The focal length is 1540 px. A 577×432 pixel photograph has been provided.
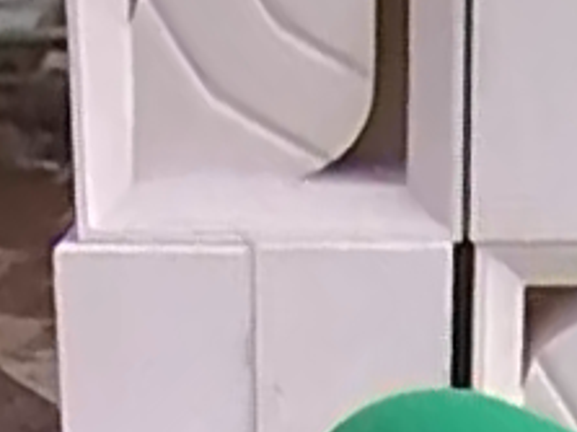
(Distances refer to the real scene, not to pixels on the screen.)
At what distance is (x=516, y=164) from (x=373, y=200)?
0.076m

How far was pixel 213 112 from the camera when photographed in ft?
2.711

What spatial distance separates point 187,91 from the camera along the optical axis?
826 mm

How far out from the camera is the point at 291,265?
0.796 meters

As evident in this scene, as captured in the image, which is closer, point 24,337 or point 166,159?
point 166,159

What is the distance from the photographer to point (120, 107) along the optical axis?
0.819m

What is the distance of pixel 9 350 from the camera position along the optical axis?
210.2cm

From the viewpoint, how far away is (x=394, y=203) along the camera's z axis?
801 mm

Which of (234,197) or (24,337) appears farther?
(24,337)

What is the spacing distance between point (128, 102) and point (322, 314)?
0.153m

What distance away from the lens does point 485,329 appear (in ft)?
2.652

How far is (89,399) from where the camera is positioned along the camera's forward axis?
2.580 feet

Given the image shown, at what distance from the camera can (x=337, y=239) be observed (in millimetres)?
799

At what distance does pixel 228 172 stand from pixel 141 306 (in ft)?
0.282

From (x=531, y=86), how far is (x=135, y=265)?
0.733 ft

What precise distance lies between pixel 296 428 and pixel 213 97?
0.182 metres

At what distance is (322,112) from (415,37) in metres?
0.063

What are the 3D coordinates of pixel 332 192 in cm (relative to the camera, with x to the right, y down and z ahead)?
(2.3, -1.2, 80.5)

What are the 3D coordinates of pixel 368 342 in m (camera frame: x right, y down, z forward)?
(0.042, 0.066, 0.799)

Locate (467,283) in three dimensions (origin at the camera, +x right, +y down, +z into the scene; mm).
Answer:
(93, 35, 799)
